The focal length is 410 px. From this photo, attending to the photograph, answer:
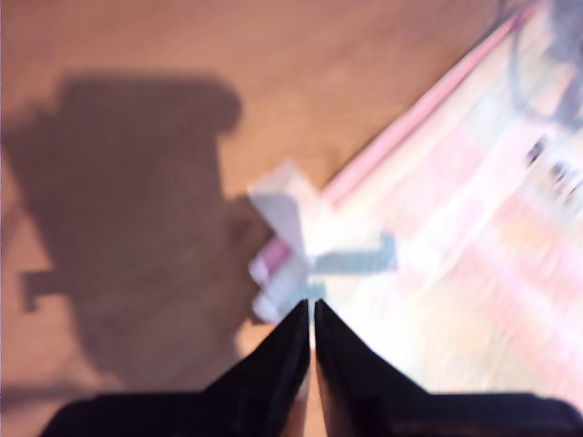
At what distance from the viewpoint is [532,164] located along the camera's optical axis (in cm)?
24.8

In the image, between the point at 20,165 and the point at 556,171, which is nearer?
the point at 20,165

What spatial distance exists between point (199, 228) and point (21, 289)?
8.6 centimetres

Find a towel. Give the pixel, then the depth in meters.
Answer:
[456,228], 0.235 meters

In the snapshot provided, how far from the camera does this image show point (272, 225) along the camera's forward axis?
0.215 m

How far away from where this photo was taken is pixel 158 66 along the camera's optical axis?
0.694 feet

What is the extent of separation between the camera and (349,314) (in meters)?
0.217

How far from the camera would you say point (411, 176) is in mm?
233

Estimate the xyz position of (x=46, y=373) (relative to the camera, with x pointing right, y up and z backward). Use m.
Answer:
(-0.117, -0.070, -0.193)

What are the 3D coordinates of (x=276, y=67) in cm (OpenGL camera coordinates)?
(-1.2, 8.4, -22.3)

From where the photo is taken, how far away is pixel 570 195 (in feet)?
0.823

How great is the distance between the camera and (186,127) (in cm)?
21.2

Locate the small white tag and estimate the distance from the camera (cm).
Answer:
(278, 205), 21.6 cm

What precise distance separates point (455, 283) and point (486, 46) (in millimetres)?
142

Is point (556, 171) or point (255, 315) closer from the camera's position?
point (255, 315)

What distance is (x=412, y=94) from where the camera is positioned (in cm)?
23.6

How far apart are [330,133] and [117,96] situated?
0.111 meters

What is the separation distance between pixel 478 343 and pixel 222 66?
0.677ft

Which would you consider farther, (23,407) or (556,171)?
(556,171)
